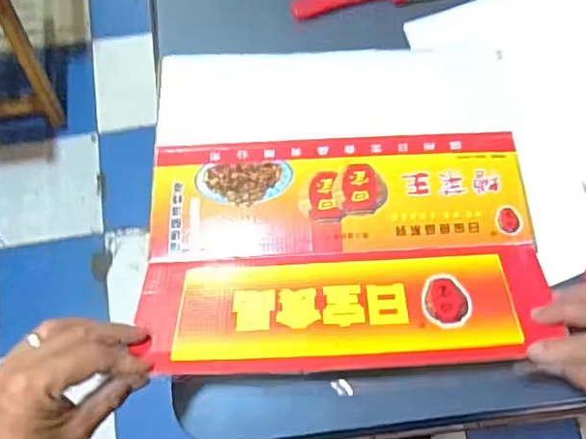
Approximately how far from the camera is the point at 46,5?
4.682 feet

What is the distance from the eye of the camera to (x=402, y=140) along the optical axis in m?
0.503

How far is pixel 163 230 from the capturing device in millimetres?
493

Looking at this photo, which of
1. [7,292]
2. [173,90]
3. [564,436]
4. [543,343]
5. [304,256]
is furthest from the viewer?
[7,292]

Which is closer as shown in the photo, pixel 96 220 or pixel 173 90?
pixel 173 90

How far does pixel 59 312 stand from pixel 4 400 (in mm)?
1015

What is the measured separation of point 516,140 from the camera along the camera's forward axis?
1.725 ft

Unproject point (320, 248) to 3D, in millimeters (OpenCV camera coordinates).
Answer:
(24, 24, 477)

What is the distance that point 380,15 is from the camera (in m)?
0.563

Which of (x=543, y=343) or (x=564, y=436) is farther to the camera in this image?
(x=564, y=436)

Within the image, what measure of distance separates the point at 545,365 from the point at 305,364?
17.9cm

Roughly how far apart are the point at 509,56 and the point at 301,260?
29.7 centimetres

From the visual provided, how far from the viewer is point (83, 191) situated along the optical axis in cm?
133.9

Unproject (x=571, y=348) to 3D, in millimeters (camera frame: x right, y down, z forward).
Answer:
(201, 93, 384)

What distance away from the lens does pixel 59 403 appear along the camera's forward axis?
1.207ft

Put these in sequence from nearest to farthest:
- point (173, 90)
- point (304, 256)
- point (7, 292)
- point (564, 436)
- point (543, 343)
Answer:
point (543, 343), point (304, 256), point (173, 90), point (564, 436), point (7, 292)

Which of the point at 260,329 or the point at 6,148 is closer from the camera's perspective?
the point at 260,329

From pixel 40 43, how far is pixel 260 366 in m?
1.269

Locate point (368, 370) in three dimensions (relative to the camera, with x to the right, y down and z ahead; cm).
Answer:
(5.9, 11.7, 43.0)

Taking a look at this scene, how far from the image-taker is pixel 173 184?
19.76 inches

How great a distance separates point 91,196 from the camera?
134.2 cm

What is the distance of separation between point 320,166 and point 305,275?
0.100 m

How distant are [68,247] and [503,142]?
1.097 m
